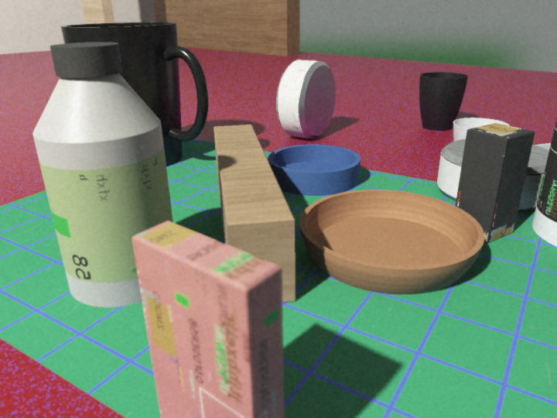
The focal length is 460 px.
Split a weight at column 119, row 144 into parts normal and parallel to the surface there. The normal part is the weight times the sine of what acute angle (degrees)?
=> 0
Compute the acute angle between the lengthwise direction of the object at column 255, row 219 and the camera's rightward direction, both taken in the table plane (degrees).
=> 81
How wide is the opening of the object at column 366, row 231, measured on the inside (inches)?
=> 4.0
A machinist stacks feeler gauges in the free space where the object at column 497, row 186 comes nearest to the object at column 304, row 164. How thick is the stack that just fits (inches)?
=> 3.7
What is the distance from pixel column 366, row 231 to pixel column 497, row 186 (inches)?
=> 3.3
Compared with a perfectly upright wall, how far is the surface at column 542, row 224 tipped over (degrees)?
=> 0
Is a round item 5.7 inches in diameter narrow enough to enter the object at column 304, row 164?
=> no
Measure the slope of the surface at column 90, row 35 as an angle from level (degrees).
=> 88
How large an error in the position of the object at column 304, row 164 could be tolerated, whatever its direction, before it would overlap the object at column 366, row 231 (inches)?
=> 1.7
